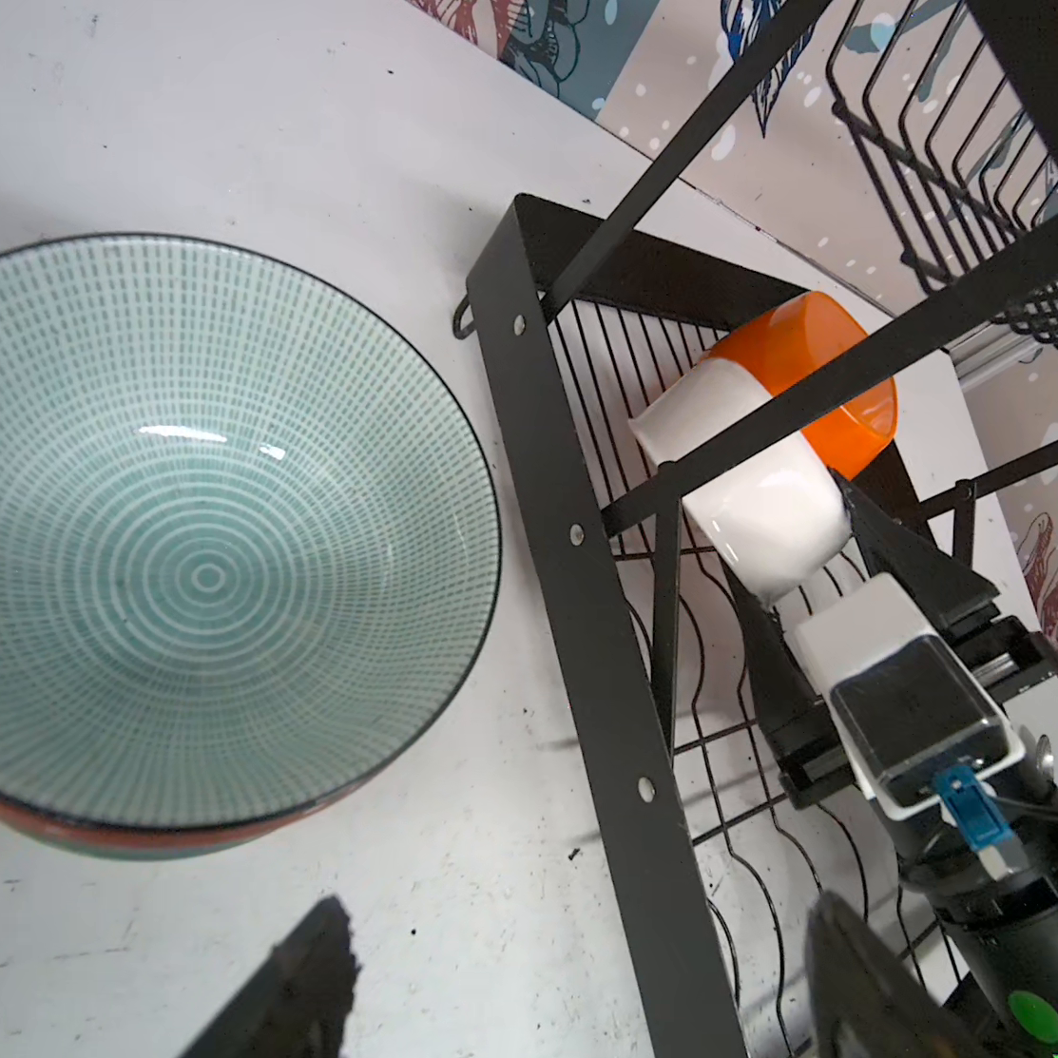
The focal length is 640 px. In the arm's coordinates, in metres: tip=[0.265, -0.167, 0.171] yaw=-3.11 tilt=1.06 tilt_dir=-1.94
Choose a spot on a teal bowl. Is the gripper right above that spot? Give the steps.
Teal bowl: pixel (144, 536)
Spot straight below the gripper: (295, 917)
Gap right in the picture ≈ -0.068 m
Gap up in the picture ≈ 0.078 m
Picture right, in the arm's axes = (cos(yaw), sin(yaw)) = (cos(-3.11), sin(-3.11)) = (-1.000, -0.032)
Picture up, in the arm's axes = (-sin(yaw), cos(yaw)) = (0.032, -1.000)
Move = gap right × picture right + gap up × picture up = -0.068 × (-1.000, -0.032) + 0.078 × (0.032, -1.000) = (0.070, -0.076) m
Goal = tip + move = (0.265, -0.167) + (0.070, -0.076) = (0.335, -0.243) m
Length of the move = √(0.070² + (-0.076)²) = 0.103 m
Lined up (within 0.02 m)? 0.103 ≥ 0.02, so no
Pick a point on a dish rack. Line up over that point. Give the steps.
Dish rack: pixel (1057, 251)
Spot straight below the gripper: (295, 917)
Gap right in the picture ≈ 0.080 m
Gap up in the picture ≈ 0.118 m
Picture right, in the arm's axes = (cos(yaw), sin(yaw)) = (cos(-3.11), sin(-3.11)) = (-1.000, -0.032)
Picture up, in the arm's axes = (-sin(yaw), cos(yaw)) = (0.032, -1.000)
Move = gap right × picture right + gap up × picture up = 0.080 × (-1.000, -0.032) + 0.118 × (0.032, -1.000) = (-0.076, -0.121) m
Goal = tip + move = (0.265, -0.167) + (-0.076, -0.121) = (0.189, -0.288) m
Length of the move = √((-0.076)² + (-0.121)²) = 0.143 m
Already lined up (within 0.02 m)? 0.143 ≥ 0.02, so no
